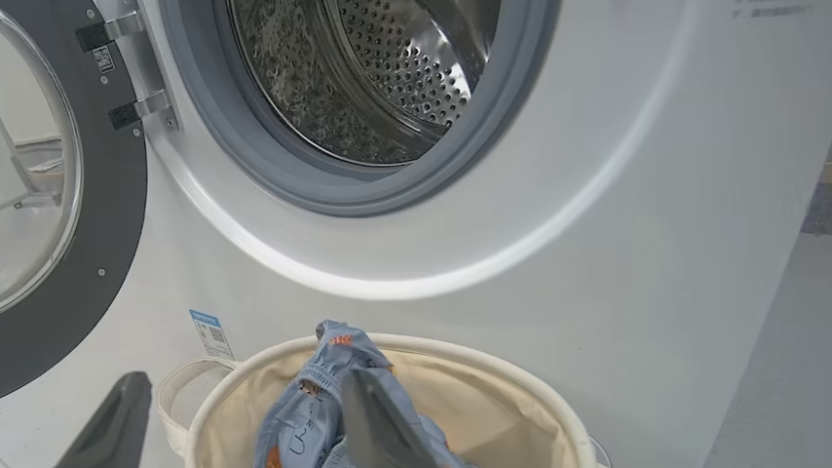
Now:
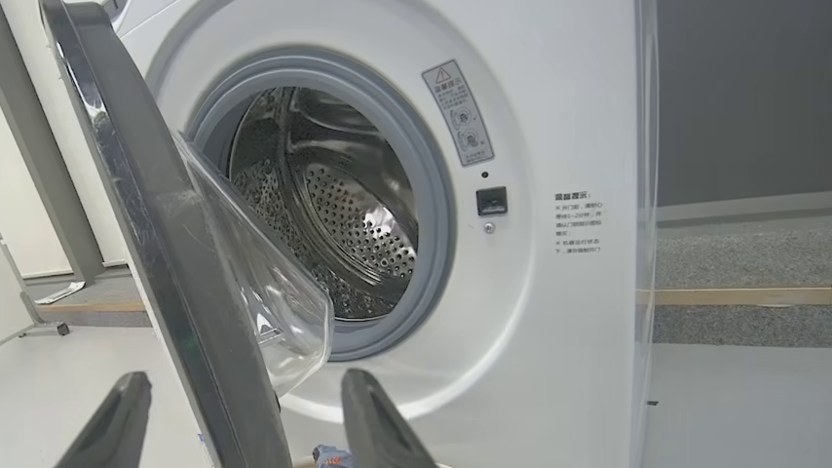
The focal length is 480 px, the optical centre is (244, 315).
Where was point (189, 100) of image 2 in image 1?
out of view
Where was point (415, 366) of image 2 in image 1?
[463, 220]
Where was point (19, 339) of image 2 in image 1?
[14, 209]
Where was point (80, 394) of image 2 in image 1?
hidden
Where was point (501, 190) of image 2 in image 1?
out of view
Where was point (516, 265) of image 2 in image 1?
[654, 48]
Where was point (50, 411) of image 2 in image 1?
hidden
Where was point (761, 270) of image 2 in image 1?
out of view
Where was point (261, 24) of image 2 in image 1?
out of view
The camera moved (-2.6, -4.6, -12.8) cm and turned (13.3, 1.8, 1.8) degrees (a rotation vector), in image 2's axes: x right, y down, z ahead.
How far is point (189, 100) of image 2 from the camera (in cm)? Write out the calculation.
Match in image 1: out of view, so can't triangulate
Estimated depth ≈ 54.1 cm
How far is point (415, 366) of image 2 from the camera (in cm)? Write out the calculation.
Match in image 1: (463, 220)
Lens distortion: small
Corrected for the turn = (463, 220) rotated by (-13.3, -1.8, -1.8) degrees = (440, 327)
Shift in y = 327 - 366 = -39 px
Pixels from centre = 327 - 315 = 12 px
Depth = (focal length * move down - pixels from centre * move ahead) / shift = (480 * (-4.6) - 12 * (-12.8)) / (-39) = (-2208 - (-153.6)) / (-39) = -2054.4 / (-39) = 52.7 cm
